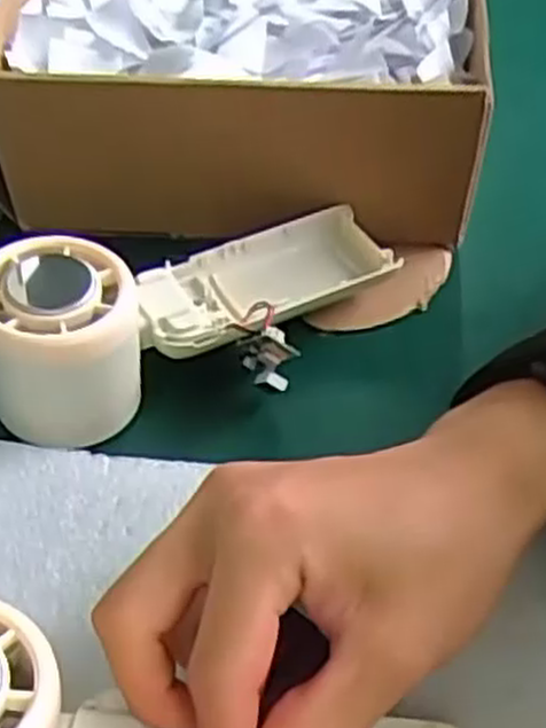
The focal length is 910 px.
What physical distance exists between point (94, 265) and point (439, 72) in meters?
0.167

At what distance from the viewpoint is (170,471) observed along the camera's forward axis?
0.313 metres

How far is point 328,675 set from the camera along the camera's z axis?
8.24 inches

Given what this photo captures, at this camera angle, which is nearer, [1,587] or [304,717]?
[304,717]

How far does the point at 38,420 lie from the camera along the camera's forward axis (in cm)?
32.7

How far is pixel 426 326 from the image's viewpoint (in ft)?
1.266

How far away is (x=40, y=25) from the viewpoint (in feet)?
1.336

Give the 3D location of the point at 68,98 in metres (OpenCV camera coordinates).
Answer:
(-0.078, -0.098, 0.371)

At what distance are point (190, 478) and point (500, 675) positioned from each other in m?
0.121

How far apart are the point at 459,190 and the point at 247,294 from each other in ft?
0.327

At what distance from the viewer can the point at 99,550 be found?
0.292 m

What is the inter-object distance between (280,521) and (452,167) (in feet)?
0.731

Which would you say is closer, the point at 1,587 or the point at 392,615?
the point at 392,615

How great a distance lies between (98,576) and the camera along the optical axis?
0.285 metres

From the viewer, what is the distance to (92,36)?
0.411 m

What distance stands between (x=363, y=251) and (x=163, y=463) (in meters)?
0.136

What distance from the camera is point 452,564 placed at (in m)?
0.222

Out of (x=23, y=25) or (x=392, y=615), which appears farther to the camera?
(x=23, y=25)

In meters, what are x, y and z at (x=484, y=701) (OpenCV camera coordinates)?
(0.064, 0.102, 0.262)

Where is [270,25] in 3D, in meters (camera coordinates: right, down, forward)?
(-0.001, -0.140, 0.422)

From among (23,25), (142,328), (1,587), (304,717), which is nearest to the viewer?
(304,717)

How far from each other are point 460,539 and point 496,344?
0.168m

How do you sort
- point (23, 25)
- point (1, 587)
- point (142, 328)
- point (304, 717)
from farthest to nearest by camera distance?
point (23, 25)
point (142, 328)
point (1, 587)
point (304, 717)
